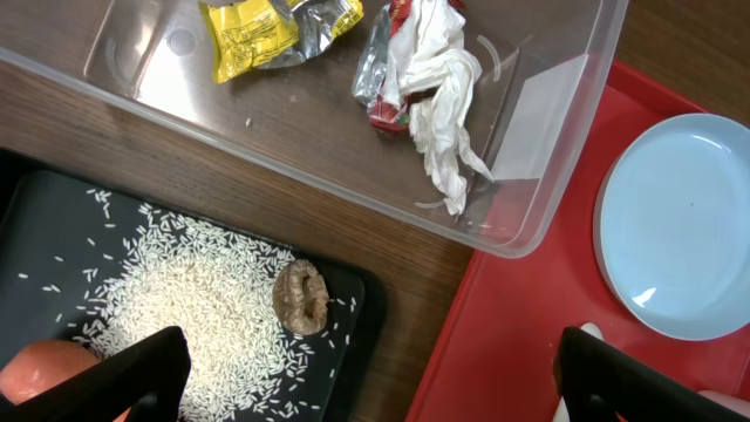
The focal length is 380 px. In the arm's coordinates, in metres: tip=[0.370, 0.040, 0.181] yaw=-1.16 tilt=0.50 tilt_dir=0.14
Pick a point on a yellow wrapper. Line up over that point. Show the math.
Yellow wrapper: at (251, 31)
Spot straight below the gripper: (337, 262)
Gap right in the image ≈ -0.060 m
Gap up in the image ≈ 0.157 m
Image right, in the arm's axes = (cos(yaw), sin(yaw)) = (cos(-1.16), sin(-1.16)) = (0.399, -0.917)
Image up, in the arm's axes = (-sin(yaw), cos(yaw)) = (0.917, 0.399)
Move = gap right × image right + gap up × image up = -0.060 × (0.399, -0.917) + 0.157 × (0.917, 0.399) = (0.120, 0.118) m
New position = tip + move = (0.370, 0.040) + (0.120, 0.118) = (0.490, 0.158) m
Distance to move = √(0.120² + 0.118²) = 0.168 m
Lined up before moving (within 0.02 m)? 0.168 ≥ 0.02, so no
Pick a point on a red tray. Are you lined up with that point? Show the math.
Red tray: at (532, 294)
Spot straight below the gripper: (337, 262)
Gap right in the image ≈ 0.158 m
Gap up in the image ≈ -0.027 m
Image right, in the arm's axes = (cos(yaw), sin(yaw)) = (cos(-1.16), sin(-1.16)) = (0.399, -0.917)
Image up, in the arm's axes = (-sin(yaw), cos(yaw)) = (0.917, 0.399)
Move = gap right × image right + gap up × image up = 0.158 × (0.399, -0.917) + (-0.027) × (0.917, 0.399) = (0.038, -0.156) m
New position = tip + move = (0.370, 0.040) + (0.038, -0.156) = (0.408, -0.116) m
Distance to move = √(0.038² + (-0.156)²) = 0.161 m
Lined up (within 0.02 m)? 0.161 ≥ 0.02, so no
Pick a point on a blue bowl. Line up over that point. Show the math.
Blue bowl: at (673, 204)
Spot straight below the gripper: (337, 262)
Gap right in the image ≈ 0.290 m
Gap up in the image ≈ 0.048 m
Image right, in the arm's axes = (cos(yaw), sin(yaw)) = (cos(-1.16), sin(-1.16)) = (0.399, -0.917)
Image up, in the arm's axes = (-sin(yaw), cos(yaw)) = (0.917, 0.399)
Move = gap right × image right + gap up × image up = 0.290 × (0.399, -0.917) + 0.048 × (0.917, 0.399) = (0.160, -0.247) m
New position = tip + move = (0.370, 0.040) + (0.160, -0.247) = (0.530, -0.207) m
Distance to move = √(0.160² + (-0.247)²) = 0.294 m
Lined up before moving (within 0.02 m)? 0.294 ≥ 0.02, so no
